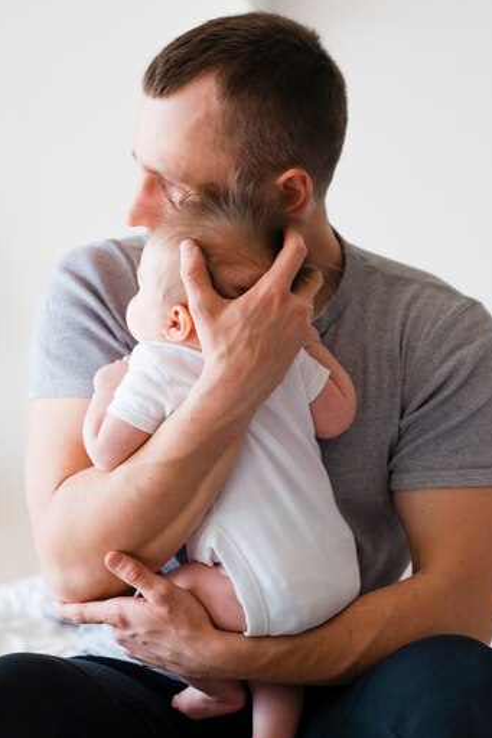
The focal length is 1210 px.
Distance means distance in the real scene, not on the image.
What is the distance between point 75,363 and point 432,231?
5.25 feet

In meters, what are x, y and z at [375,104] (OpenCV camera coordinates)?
(0.30, -0.61, 2.83)

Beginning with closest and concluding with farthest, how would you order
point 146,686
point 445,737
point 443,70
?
point 445,737
point 146,686
point 443,70

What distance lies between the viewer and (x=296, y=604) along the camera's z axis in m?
1.17

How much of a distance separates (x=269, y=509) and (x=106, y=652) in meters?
0.34

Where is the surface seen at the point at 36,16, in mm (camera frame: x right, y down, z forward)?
(-551, -927, 3199)

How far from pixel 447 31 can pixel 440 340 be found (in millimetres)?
1518

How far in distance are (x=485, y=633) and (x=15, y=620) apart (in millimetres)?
888

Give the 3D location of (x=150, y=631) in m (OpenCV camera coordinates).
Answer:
(-0.09, 0.26, 1.18)

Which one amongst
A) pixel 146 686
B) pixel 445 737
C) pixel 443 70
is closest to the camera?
pixel 445 737

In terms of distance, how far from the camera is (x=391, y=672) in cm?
116

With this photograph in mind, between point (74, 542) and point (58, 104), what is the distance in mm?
2195

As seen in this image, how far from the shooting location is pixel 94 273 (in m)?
1.45

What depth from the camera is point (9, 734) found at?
1078 mm

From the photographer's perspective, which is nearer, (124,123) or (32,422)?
(32,422)

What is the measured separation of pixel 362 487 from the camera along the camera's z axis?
139 centimetres

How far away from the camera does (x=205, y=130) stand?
1374 mm

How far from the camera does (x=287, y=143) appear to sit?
1.42 m

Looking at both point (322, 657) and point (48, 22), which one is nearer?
point (322, 657)

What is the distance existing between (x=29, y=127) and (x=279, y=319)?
86.9 inches

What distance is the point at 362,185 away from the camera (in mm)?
2875

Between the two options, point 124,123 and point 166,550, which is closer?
point 166,550

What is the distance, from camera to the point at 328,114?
147 cm
